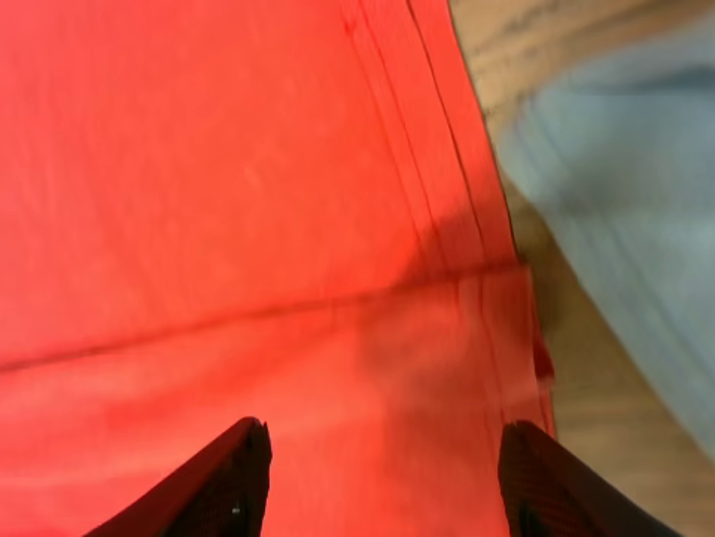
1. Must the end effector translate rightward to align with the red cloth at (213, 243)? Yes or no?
no
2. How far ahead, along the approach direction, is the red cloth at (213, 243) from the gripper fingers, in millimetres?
around 87 mm
